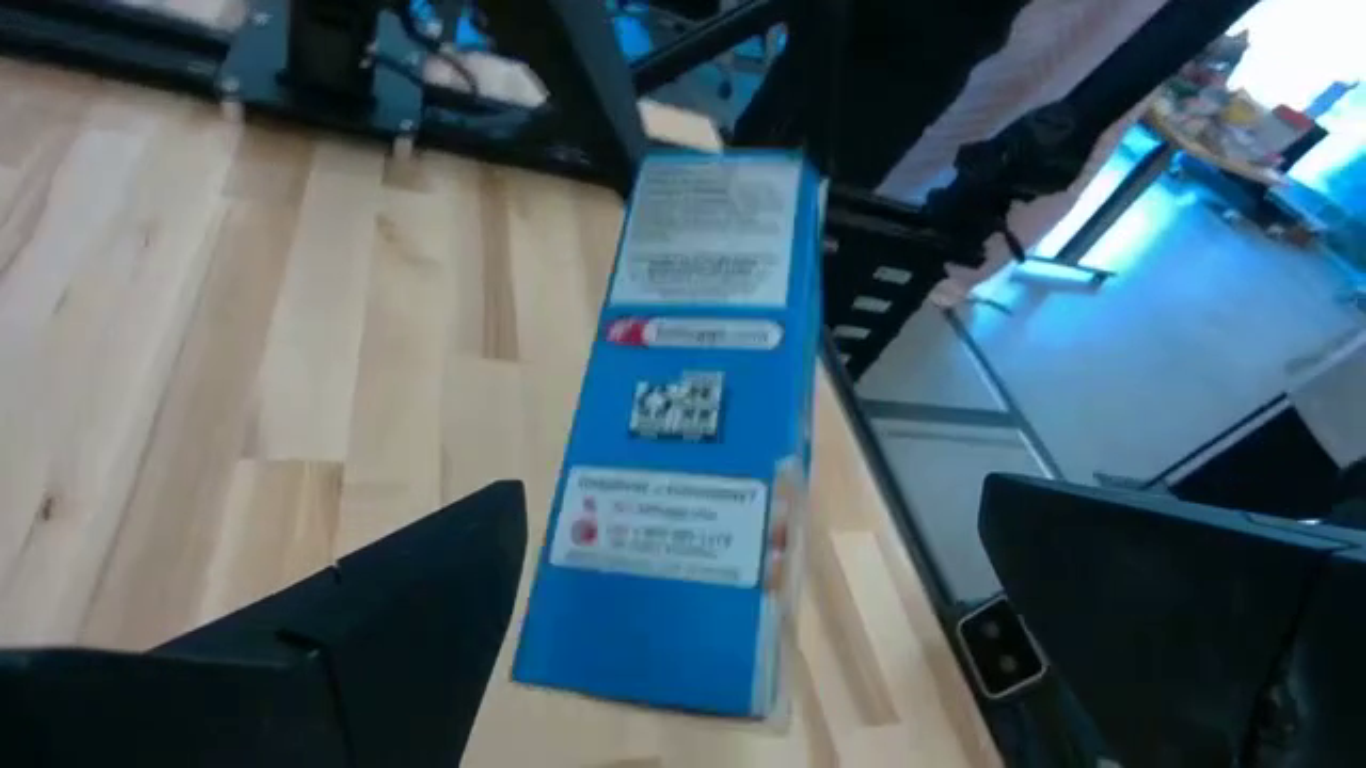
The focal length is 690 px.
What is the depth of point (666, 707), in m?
0.108
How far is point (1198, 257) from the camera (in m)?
3.419
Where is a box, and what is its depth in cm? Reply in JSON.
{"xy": [656, 626], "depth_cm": 11.2}
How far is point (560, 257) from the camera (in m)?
0.507
